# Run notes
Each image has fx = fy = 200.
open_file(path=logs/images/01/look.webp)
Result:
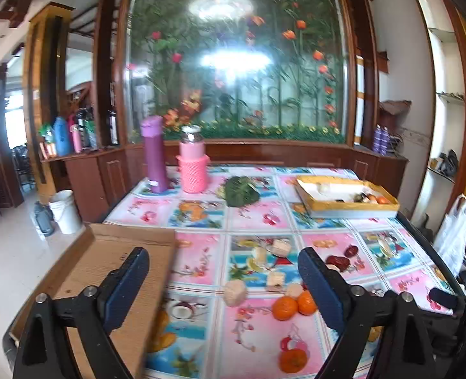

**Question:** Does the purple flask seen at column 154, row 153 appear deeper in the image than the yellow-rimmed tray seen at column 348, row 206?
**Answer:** yes

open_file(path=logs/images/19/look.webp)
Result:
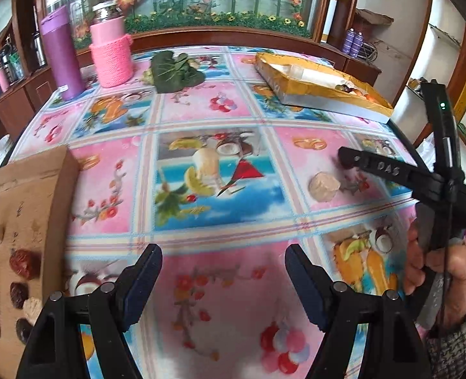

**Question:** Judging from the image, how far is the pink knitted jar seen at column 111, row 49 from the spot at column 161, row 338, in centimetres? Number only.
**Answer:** 42.3

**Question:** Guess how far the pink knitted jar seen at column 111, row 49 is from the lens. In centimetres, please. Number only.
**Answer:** 24.2

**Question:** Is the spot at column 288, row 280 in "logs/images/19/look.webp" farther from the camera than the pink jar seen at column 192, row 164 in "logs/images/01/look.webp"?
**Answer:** no

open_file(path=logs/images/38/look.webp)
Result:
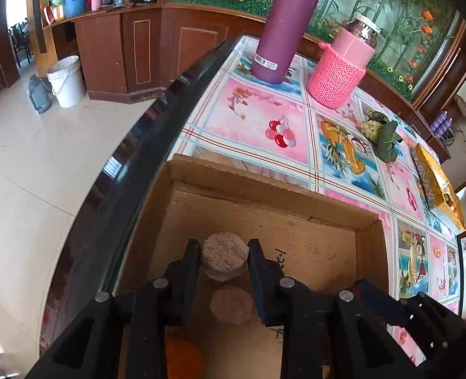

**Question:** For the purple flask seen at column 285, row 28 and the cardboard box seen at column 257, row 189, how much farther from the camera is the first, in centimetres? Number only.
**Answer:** 6.1

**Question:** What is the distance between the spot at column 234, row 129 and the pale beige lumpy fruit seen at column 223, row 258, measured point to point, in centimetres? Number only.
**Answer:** 15.4

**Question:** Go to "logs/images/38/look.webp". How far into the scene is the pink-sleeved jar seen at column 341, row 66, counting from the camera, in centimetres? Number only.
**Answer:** 23.3

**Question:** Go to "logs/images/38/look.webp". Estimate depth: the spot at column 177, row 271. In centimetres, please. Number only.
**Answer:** 8.4

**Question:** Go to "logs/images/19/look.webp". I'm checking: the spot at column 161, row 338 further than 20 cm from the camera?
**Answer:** no

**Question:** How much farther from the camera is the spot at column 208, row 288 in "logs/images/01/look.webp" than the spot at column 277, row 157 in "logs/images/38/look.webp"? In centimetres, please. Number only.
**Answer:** 6.0

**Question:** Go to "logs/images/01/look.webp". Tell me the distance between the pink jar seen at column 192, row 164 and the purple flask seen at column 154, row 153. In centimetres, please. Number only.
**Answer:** 11.8

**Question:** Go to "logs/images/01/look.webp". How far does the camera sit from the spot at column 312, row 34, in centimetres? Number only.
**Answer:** 107.5

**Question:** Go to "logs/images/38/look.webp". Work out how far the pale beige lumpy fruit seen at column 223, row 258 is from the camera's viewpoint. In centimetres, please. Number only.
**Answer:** 10.3

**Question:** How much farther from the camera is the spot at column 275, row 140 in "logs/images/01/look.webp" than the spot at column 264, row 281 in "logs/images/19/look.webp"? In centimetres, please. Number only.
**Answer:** 123.2

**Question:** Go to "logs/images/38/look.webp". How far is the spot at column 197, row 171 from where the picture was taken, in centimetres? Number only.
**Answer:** 14.0

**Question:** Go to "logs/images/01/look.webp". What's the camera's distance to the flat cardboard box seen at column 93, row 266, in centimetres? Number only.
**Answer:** 27.4

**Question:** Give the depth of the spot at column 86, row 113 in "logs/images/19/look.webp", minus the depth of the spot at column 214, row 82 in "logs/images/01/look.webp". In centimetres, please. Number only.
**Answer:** -101.5

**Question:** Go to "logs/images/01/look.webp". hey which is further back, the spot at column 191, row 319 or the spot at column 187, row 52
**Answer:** spot at column 187, row 52

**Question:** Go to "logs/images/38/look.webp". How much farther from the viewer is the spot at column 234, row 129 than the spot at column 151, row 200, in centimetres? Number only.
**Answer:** 9.6

